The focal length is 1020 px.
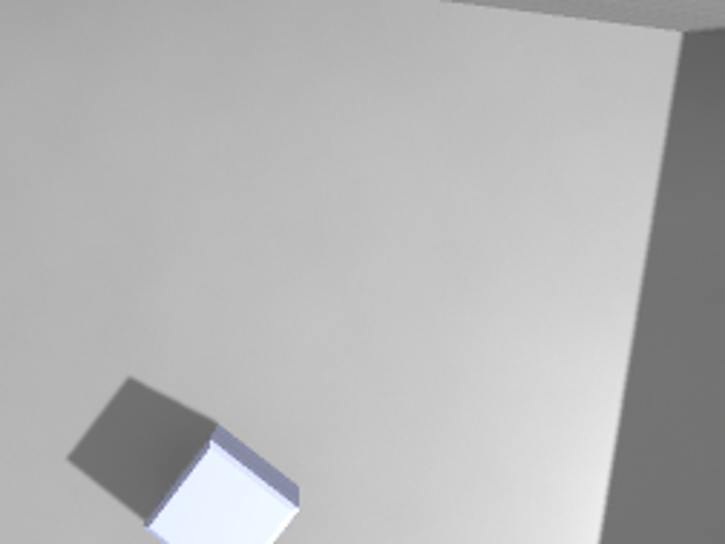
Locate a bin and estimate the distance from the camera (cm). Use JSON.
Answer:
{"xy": [332, 217], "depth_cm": 23.4}

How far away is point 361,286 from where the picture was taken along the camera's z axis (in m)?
0.235

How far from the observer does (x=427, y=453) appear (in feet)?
0.774

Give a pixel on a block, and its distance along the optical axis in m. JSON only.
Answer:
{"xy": [225, 510], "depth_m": 0.210}

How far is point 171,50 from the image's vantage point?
0.761 feet

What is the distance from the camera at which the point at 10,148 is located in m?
0.230

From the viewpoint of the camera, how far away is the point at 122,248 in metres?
0.231

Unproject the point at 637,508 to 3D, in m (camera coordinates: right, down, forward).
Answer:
(0.060, 0.053, 0.239)

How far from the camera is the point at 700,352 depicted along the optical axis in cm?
24.0

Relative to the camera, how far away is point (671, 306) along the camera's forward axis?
0.784 feet

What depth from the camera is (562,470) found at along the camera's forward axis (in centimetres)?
23.8
